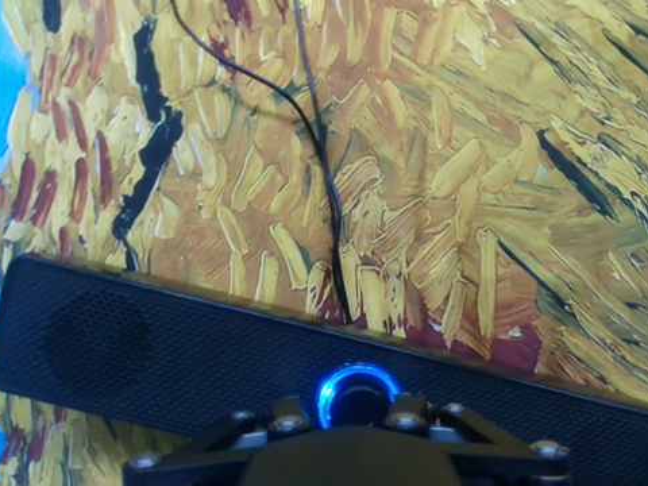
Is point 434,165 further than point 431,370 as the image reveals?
Yes

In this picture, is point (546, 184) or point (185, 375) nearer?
point (185, 375)

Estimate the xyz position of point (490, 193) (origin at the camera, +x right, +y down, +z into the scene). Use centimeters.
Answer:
(8.9, -2.6, 32.1)

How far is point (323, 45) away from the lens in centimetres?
32.4

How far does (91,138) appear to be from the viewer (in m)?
0.32

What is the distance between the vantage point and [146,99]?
31.8cm

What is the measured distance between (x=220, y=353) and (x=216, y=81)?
147mm

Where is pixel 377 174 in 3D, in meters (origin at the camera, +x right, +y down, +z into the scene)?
(0.028, -0.036, 0.321)

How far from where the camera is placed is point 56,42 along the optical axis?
31.9 cm

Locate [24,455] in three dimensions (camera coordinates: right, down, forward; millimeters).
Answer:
(-145, 104, 308)

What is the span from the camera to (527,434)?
236 mm

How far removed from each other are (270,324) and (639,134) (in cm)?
22.7

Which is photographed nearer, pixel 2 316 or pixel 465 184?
pixel 2 316

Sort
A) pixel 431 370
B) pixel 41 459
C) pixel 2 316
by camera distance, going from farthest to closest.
pixel 41 459 → pixel 2 316 → pixel 431 370

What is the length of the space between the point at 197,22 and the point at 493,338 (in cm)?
22.6

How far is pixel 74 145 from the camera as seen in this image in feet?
1.04

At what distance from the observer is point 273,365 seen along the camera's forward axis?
0.25 m

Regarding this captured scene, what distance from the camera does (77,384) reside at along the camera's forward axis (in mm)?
256

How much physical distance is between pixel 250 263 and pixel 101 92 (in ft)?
0.38

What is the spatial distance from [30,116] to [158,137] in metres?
0.06

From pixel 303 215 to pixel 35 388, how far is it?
14.2 cm

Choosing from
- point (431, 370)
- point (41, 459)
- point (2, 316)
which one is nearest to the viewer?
point (431, 370)

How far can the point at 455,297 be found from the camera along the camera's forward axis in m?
0.32
